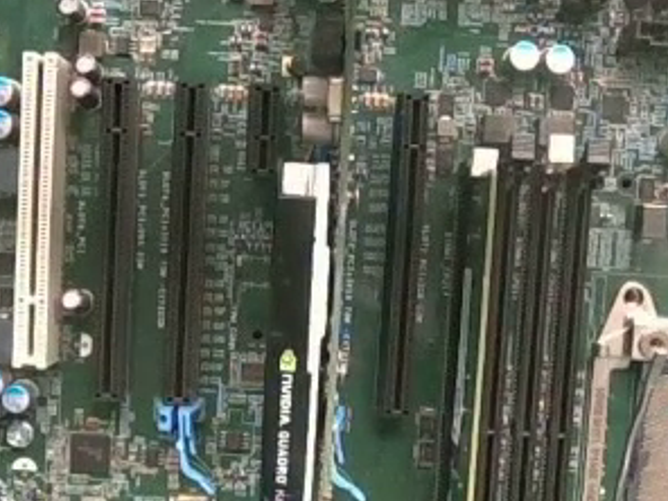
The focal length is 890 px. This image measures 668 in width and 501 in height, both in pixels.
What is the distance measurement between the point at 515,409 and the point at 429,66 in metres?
0.100

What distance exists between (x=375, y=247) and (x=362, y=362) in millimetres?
33

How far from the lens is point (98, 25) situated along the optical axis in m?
0.251

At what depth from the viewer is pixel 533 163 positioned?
241mm

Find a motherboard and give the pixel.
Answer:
(481,312)

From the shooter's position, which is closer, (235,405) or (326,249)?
(326,249)

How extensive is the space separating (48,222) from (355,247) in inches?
3.34

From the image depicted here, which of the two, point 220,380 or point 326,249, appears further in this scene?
point 220,380

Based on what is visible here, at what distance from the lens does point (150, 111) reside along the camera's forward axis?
25.2cm

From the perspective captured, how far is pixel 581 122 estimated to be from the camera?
0.257 metres

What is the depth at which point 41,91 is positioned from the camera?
0.782 ft

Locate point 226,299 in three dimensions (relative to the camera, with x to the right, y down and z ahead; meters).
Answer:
(-0.031, 0.014, 0.254)

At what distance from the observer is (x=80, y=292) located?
245 millimetres

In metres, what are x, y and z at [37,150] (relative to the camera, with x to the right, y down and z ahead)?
(-0.080, -0.027, 0.238)

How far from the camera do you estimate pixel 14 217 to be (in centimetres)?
25.1

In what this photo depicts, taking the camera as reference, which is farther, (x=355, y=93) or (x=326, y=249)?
(x=355, y=93)

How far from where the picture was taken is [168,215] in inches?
9.91

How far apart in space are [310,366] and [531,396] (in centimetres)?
10.1
